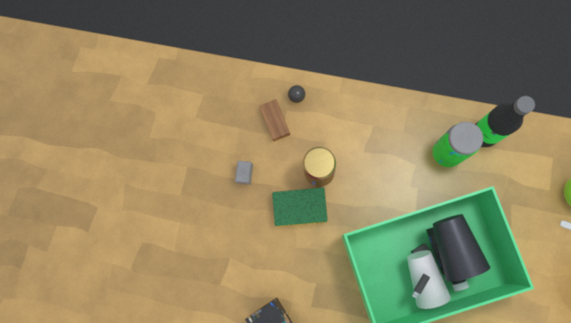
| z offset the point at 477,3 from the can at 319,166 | 109.4 cm |
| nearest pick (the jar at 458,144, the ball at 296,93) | the jar |
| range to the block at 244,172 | 110.8 cm |
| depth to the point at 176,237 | 113.4 cm |
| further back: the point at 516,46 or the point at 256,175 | the point at 516,46 |
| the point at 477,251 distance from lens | 95.9 cm |
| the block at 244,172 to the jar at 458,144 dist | 43.9 cm |
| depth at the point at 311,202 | 109.6 cm |
